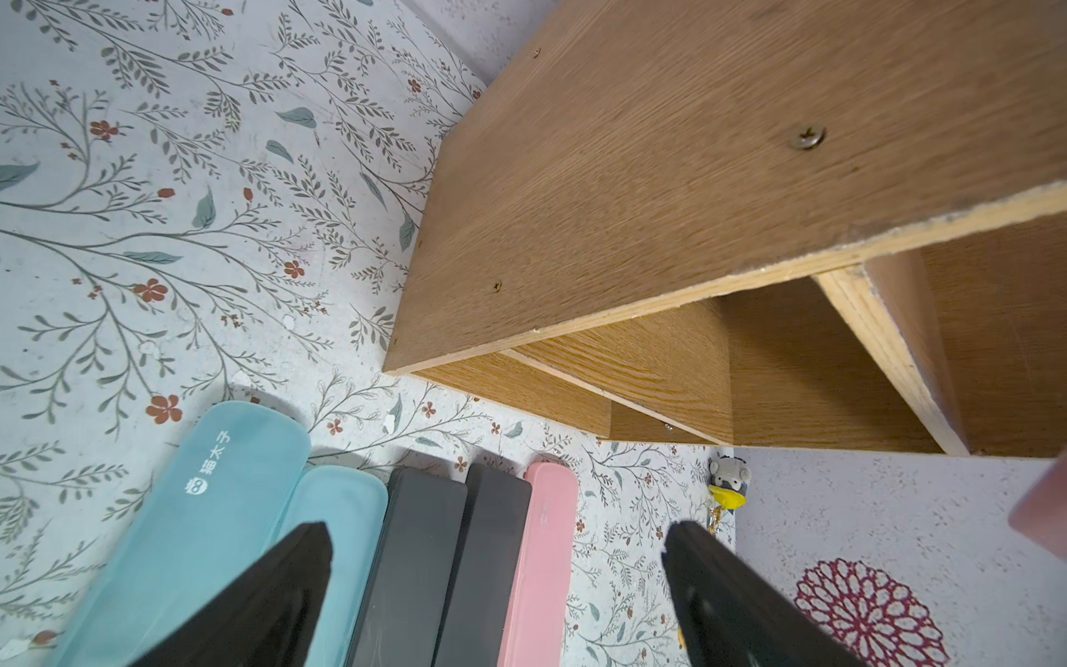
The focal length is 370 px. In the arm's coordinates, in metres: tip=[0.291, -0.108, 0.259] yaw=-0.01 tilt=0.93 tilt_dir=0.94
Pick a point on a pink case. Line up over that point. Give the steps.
Pink case: pixel (542, 619)
Where the gripper would land: (307, 466)
Error right in the image ≈ 0.247 m
Error up in the image ≈ -0.162 m
Image right, in the arm's axes = (cos(yaw), sin(yaw)) = (cos(-0.01), sin(-0.01)) = (1.000, -0.010)
Image up, in the arm's axes = (-sin(yaw), cos(yaw)) = (0.010, 1.000)
Move = error right × image right + error up × image up = 0.247 × (1.000, -0.010) + (-0.162) × (0.010, 1.000) = (0.245, -0.164) m
New position = tip + move = (0.291, -0.108) + (0.245, -0.164) = (0.536, -0.272) m
Length of the move = √(0.245² + (-0.164)²) = 0.295 m
Lined up to begin with (within 0.02 m)? 0.295 ≥ 0.02, so no
